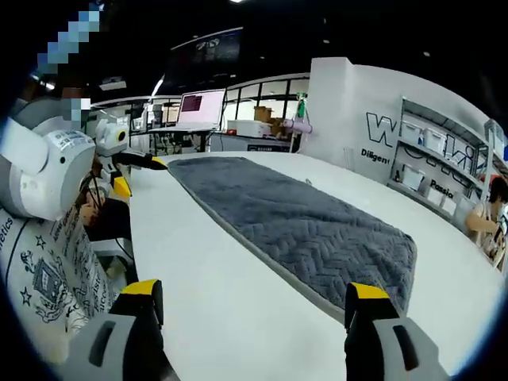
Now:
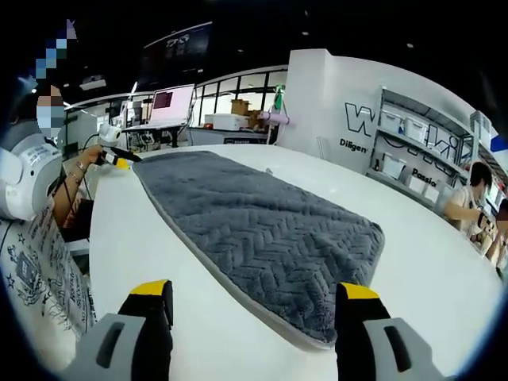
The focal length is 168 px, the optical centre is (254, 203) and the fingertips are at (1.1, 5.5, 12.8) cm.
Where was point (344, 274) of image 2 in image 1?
[394, 279]
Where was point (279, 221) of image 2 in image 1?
[334, 232]
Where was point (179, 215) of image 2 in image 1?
[240, 223]
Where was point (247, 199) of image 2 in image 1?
[301, 210]
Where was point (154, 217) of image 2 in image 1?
[207, 224]
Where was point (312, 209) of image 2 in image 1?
[358, 221]
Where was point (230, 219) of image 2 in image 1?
[292, 229]
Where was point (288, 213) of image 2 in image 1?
[339, 224]
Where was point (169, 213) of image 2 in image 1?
[228, 220]
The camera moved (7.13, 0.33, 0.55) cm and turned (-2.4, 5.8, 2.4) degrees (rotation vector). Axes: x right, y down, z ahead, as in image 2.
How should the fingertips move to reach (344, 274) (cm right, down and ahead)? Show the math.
In image 1: (394, 279)
Lens distortion: too large to triangulate
Depth: about 17.3 cm
Right of the camera: about 11.2 cm
Down from the camera: about 8.8 cm
Offset = (right, down, depth) - fingertips = (11.2, 8.8, 17.3) - (1.1, 5.5, 12.8) = (10.1, 3.3, 4.5) cm
If I closed now, would that point be between the fingertips? no
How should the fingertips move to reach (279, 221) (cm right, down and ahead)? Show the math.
In image 1: (334, 232)
Lens distortion: too large to triangulate
Depth: about 26.8 cm
Right of the camera = (x - centre x) * depth / focal length = (279 - 254) * 26.8 / 168 = 4.0 cm
Down from the camera = (y - centre y) * depth / focal length = (221 - 203) * 26.8 / 168 = 2.9 cm
Offset = (right, down, depth) - fingertips = (4.0, 2.9, 26.8) - (1.1, 5.5, 12.8) = (2.9, -2.6, 14.0) cm
If I closed now, would that point be between the fingertips? no
